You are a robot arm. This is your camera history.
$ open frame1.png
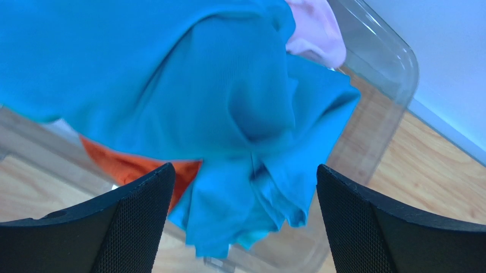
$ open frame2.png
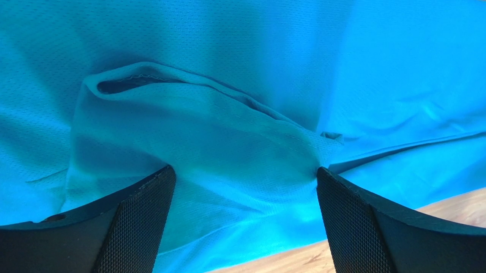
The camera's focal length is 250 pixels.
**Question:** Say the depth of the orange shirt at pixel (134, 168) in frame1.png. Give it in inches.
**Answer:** 8.4 in.

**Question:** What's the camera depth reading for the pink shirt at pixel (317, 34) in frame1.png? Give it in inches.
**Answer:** 10.7 in.

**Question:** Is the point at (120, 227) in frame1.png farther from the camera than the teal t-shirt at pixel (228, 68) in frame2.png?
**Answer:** No.

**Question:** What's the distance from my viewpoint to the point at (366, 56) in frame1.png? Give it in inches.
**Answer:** 12.2 in.

